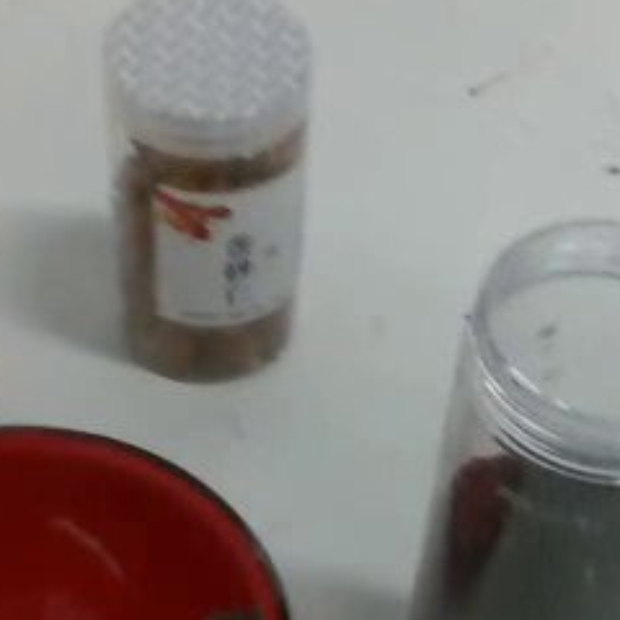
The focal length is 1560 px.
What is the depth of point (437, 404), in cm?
54.6
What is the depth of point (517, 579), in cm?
36.1
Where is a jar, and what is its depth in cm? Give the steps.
Pixel: (207, 60)
Endpoints: (114, 183), (303, 183)
Size in the image = 303 - 114 = 189 px
True size ≈ 5.9 cm
Distance from the camera = focal length × true size / size in the image = 1560 × 5.9 / 189 = 48.7 cm
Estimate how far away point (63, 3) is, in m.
0.671
